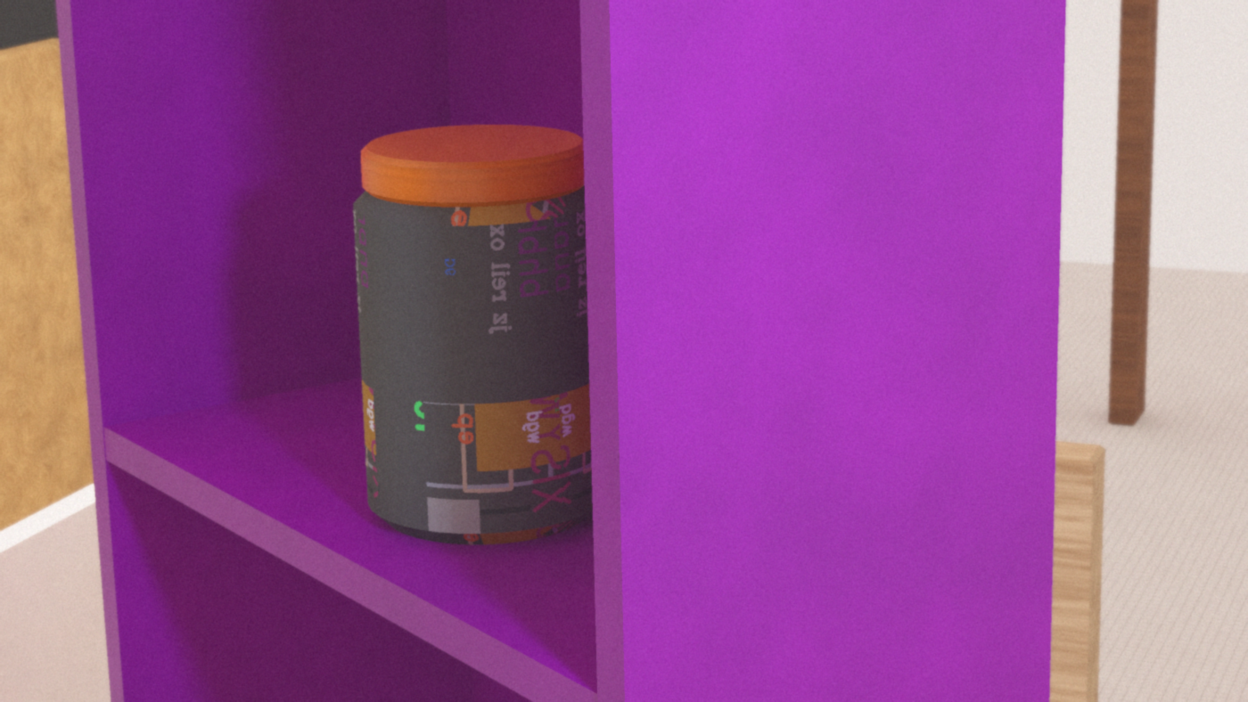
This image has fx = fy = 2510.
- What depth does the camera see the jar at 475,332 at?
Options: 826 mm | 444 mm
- 826 mm
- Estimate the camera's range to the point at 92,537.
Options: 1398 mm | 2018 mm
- 1398 mm
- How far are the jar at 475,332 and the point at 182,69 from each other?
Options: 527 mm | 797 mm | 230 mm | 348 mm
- 230 mm
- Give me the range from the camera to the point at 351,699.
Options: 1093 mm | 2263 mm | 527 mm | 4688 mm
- 1093 mm
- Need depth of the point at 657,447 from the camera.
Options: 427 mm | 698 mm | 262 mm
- 698 mm
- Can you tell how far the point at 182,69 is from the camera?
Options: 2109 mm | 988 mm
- 988 mm
